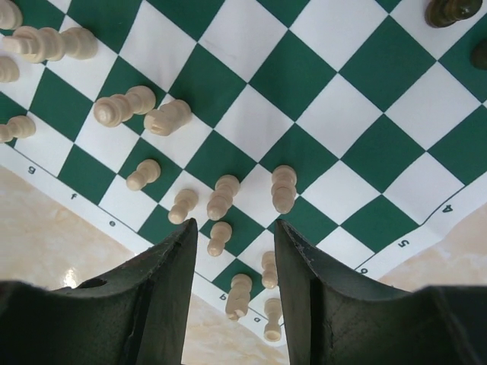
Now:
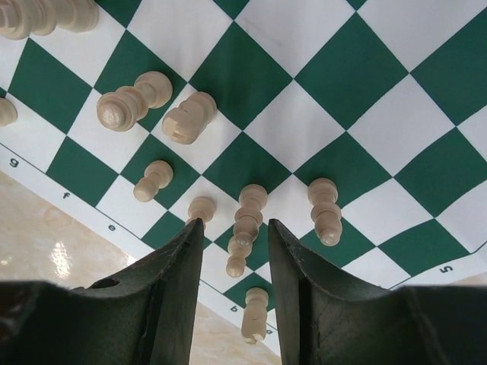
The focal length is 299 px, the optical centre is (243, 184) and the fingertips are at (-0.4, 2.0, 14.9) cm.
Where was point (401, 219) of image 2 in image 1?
[355, 197]
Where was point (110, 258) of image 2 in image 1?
[112, 253]
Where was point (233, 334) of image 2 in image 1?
[225, 325]
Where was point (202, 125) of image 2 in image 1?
[177, 122]
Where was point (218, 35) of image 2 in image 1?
[186, 54]
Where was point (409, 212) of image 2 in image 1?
[360, 190]
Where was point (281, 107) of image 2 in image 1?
[241, 107]
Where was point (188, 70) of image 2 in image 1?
[167, 83]
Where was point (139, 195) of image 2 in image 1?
[131, 185]
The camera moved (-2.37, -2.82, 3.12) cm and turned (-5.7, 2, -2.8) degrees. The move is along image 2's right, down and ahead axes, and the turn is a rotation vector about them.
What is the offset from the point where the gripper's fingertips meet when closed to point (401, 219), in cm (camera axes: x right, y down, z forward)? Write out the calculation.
Same point in image 1: (355, 197)
Lens distortion: small
Corrected for the turn = (355, 197) rotated by (5.7, -2, 2.8) degrees = (343, 172)
Shift in x = 343 - 401 = -58 px
Pixels from centre = 343 - 243 = 100 px
Depth = (focal length * move right - pixels from centre * move ahead) / shift = (299 * (-2.37) - 100 * 3.12) / (-58) = (-708.63 - 312) / (-58) = -1020.63 / (-58) = 17.6 cm
Right of the camera = (x - centre x) * depth / focal length = (401 - 243) * 17.6 / 299 = 9.3 cm
Down from the camera = (y - centre y) * depth / focal length = (219 - 184) * 17.6 / 299 = 2.1 cm
Offset = (right, down, depth) - fingertips = (9.3, 2.1, 17.6) - (-0.4, 2.0, 14.9) = (9.7, 0.1, 2.7) cm
Would closing now pinch that exact spot? no
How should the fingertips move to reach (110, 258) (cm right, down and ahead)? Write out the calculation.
Same point in image 1: (112, 253)
Lens distortion: small
Corrected for the turn = (112, 253) rotated by (5.7, -2, 2.8) degrees = (99, 216)
Shift in y = 216 - 258 = -42 px
Pixels from centre = 216 - 184 = 32 px
Depth = (focal length * move down - pixels from centre * move ahead) / shift = (299 * (-2.82) - 32 * 3.12) / (-42) = (-843.18 - 99.84) / (-42) = -943.02 / (-42) = 22.5 cm
Right of the camera = (x - centre x) * depth / focal length = (110 - 243) * 22.5 / 299 = -10.0 cm
Down from the camera = (y - centre y) * depth / focal length = (258 - 184) * 22.5 / 299 = 5.6 cm
Offset = (right, down, depth) - fingertips = (-10.0, 5.6, 22.5) - (-0.4, 2.0, 14.9) = (-9.6, 3.6, 7.6) cm
Would closing now pinch that exact spot? no
